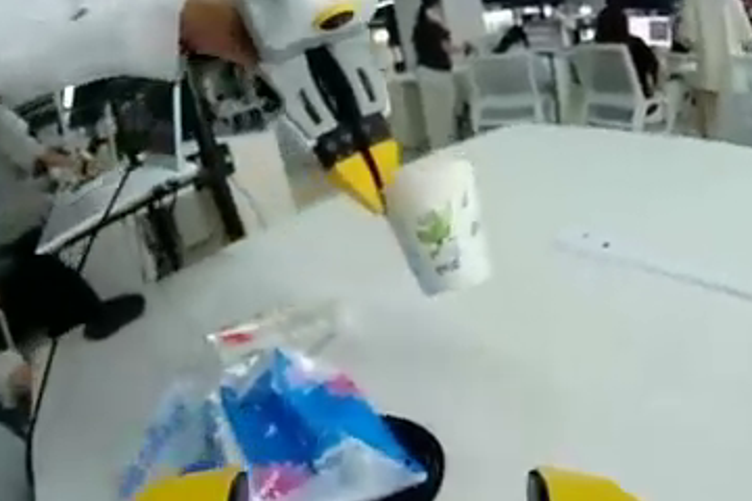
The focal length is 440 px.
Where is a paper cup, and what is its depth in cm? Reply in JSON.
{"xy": [433, 213], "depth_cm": 28.5}
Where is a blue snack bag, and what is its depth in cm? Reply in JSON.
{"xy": [318, 454], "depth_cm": 19.9}
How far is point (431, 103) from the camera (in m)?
3.494
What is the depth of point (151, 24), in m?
0.255
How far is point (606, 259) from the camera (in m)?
0.412
